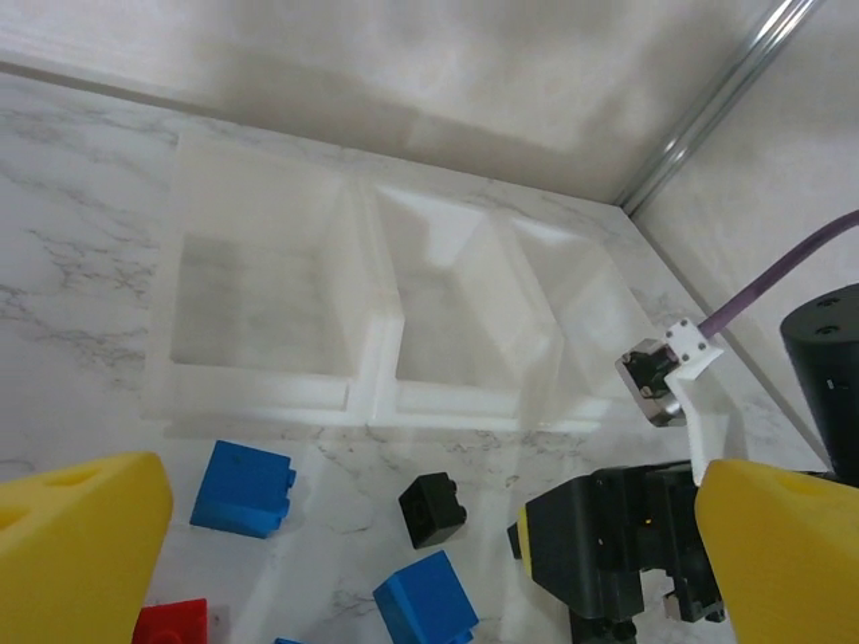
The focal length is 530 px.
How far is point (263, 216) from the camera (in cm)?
38.5
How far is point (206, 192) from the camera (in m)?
0.357
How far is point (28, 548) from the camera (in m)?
0.062
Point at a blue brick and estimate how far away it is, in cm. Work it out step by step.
Pixel: (243, 489)
Opposite edges: (203, 481), (289, 503)
Size in the image = sqrt((289 - 203)^2 + (503 - 481)^2) = 89 px
Actual size: about 4.2 cm
Depth = focal length * actual size / size in the image = 530 * 4.2 / 89 = 25.0 cm
